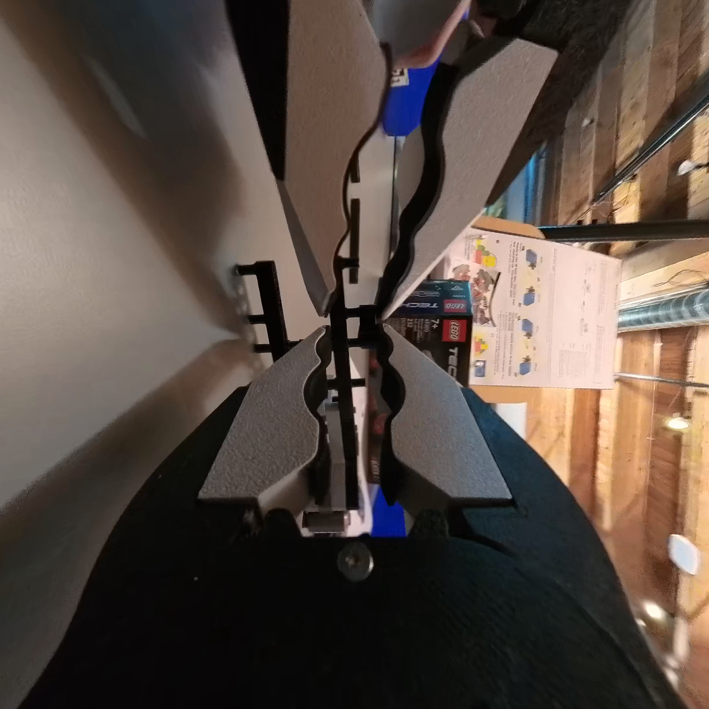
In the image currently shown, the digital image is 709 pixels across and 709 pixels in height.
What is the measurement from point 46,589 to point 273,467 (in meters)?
0.066

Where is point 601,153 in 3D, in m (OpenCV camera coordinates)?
(3.971, -3.234, 4.785)

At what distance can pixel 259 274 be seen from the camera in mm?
136

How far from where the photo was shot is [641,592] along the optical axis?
3685mm

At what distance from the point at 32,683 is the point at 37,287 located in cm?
9.5

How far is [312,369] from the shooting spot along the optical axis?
0.329 feet

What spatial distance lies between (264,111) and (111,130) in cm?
4.5

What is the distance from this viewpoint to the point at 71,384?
0.077 metres

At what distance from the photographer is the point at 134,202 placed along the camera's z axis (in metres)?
0.090

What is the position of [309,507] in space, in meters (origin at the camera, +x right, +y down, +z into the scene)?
(-0.026, 0.089, 0.173)

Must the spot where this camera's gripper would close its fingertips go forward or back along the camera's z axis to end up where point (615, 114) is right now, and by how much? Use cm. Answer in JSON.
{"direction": "forward", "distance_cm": 452.2}

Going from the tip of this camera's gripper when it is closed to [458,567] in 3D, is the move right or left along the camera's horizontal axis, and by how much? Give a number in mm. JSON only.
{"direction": "right", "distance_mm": 17}

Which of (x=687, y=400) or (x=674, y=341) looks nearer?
(x=687, y=400)

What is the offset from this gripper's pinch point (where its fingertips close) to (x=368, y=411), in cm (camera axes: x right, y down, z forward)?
(2.1, 10.0, 29.5)

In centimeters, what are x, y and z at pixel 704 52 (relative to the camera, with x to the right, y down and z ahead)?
(375.6, -324.2, 319.0)

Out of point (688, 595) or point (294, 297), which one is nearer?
point (294, 297)

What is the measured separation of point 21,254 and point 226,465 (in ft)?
0.215

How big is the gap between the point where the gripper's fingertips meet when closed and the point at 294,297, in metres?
0.063

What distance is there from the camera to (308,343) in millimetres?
115

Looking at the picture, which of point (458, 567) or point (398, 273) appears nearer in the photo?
point (458, 567)

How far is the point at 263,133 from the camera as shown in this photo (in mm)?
80

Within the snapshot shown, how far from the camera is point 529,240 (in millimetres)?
565

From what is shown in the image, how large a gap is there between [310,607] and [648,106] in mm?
6051

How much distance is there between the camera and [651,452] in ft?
11.976

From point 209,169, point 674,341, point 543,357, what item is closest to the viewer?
point 209,169

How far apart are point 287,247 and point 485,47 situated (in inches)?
5.13

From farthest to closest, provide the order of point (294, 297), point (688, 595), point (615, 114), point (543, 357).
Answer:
point (615, 114)
point (688, 595)
point (543, 357)
point (294, 297)
